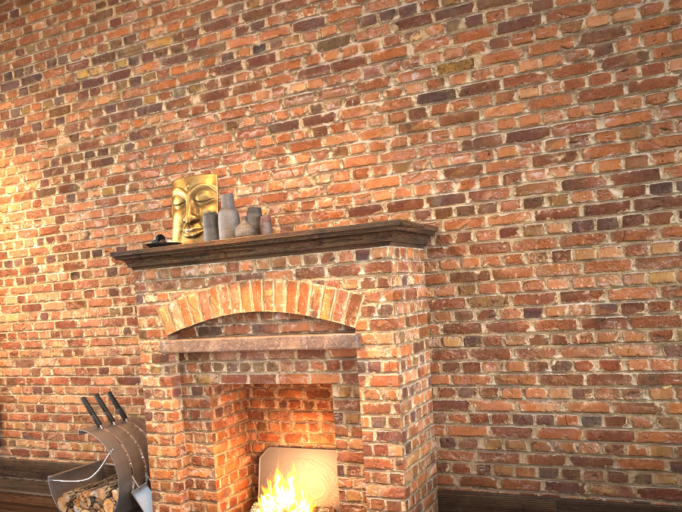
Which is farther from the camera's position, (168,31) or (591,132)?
(168,31)

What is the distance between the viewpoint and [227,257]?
405 centimetres

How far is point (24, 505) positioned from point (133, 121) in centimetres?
316

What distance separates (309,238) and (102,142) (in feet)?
7.77

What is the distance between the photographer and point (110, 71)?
522cm

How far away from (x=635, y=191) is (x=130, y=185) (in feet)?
11.5

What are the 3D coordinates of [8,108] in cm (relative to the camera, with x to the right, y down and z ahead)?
(-275, -121, 572)

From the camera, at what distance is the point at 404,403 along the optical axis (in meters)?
3.63

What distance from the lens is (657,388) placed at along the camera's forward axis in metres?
3.50

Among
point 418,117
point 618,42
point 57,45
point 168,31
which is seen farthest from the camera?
point 57,45

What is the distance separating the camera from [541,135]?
3.82 meters

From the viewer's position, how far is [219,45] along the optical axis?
478cm

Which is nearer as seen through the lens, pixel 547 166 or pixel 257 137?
pixel 547 166

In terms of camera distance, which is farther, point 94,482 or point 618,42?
point 94,482

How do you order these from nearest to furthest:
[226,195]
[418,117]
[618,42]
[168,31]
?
[618,42]
[418,117]
[226,195]
[168,31]

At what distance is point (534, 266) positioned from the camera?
12.5 ft

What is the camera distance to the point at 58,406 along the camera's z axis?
5.45 m

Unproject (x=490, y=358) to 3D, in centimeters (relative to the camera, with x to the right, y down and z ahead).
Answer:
(88, 60, 390)

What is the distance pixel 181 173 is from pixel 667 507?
377cm

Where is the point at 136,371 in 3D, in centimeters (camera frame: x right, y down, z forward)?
(-157, 88, 509)

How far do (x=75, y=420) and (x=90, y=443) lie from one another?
0.23m

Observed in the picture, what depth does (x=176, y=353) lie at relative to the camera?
14.2 feet

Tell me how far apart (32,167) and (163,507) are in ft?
9.93
